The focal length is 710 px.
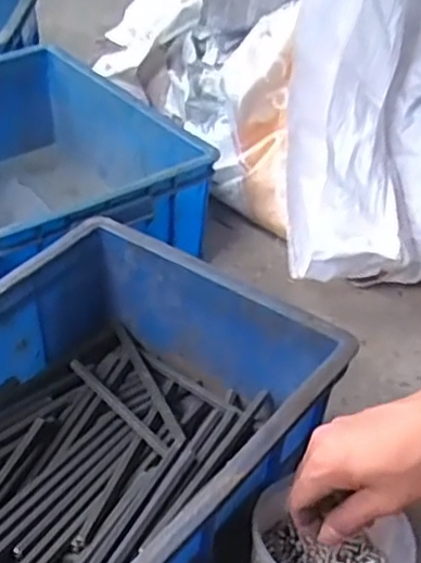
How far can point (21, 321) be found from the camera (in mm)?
664

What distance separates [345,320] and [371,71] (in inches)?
11.53

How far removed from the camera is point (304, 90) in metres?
0.904

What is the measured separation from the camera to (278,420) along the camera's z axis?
0.527m

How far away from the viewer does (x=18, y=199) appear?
1.020 meters

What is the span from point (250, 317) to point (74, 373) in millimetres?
189

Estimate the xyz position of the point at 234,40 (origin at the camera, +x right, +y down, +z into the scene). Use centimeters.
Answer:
(2.9, -33.2, 110.3)

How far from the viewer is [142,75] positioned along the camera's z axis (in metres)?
1.151

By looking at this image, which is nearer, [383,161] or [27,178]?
[383,161]

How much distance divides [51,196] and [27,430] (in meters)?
0.485

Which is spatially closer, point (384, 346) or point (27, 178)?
point (384, 346)

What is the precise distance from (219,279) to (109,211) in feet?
0.556

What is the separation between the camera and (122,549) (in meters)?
0.532

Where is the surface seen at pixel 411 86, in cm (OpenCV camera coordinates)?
(23.9, -22.7, 95.9)

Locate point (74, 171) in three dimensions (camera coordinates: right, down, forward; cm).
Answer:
(-20.3, -15.9, 107.7)

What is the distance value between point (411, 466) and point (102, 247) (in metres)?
0.396

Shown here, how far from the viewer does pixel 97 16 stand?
5.169 ft

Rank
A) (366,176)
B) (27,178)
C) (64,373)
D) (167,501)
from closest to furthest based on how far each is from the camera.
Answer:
(167,501) < (64,373) < (366,176) < (27,178)

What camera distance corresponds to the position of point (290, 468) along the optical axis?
1.933ft

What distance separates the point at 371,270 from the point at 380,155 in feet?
0.499

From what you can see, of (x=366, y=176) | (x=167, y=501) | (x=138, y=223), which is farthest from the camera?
(x=366, y=176)

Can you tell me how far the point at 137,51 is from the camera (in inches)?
45.72
